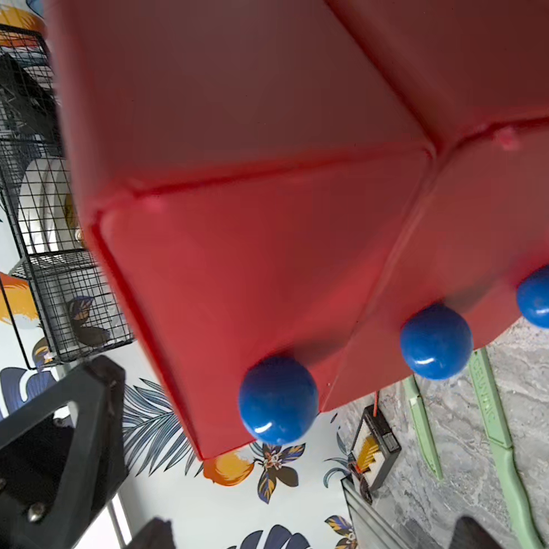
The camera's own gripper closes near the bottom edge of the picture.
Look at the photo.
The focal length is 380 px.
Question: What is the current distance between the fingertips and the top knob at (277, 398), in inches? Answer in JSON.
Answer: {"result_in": 1.9}

